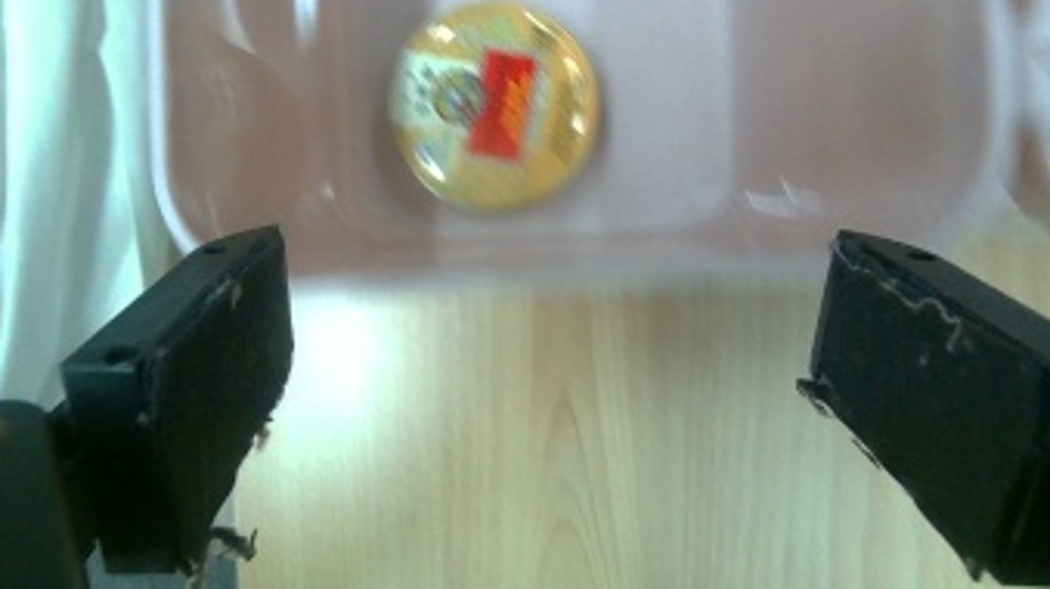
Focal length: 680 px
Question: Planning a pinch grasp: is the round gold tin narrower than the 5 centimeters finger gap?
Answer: no

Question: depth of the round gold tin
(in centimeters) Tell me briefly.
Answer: The camera sees the round gold tin at a depth of 24.0 centimeters.

